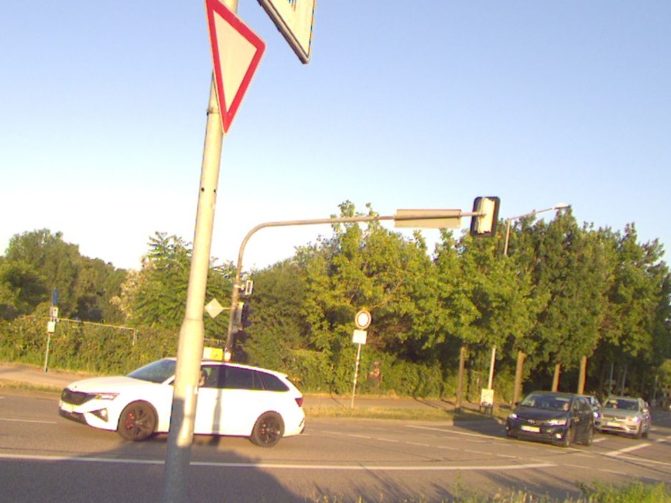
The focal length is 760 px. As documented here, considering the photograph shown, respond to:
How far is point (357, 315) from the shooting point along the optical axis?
34.8m

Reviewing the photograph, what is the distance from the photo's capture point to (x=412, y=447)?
17.5 m

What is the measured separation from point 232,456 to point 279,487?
2918 millimetres

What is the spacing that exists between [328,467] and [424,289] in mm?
22197

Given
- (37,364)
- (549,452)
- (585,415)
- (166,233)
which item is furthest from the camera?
(166,233)

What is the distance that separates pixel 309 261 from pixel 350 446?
1792 centimetres

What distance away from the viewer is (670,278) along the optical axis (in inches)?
2327

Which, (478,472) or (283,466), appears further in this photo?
(478,472)

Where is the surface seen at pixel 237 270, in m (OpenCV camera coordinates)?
(-4.22, 0.75, 32.99)

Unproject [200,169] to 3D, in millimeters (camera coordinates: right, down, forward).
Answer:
(-842, -492, 4741)

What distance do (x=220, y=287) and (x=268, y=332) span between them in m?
2.78

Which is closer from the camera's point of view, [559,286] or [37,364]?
[37,364]

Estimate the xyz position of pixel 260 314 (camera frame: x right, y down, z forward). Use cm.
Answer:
(-324, 258, 3273)

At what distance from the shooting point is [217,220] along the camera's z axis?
4.79 meters

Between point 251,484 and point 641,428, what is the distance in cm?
2943

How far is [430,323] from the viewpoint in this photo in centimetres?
3536

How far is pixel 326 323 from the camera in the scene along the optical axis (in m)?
34.6

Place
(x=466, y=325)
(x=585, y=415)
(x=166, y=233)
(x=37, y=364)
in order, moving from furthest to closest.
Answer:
(x=466, y=325) > (x=166, y=233) > (x=37, y=364) > (x=585, y=415)

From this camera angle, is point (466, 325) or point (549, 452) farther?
point (466, 325)

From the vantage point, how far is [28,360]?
26.8m

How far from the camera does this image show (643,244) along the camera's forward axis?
60.4 metres

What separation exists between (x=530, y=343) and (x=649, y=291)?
57.8 feet

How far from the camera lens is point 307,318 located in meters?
32.9
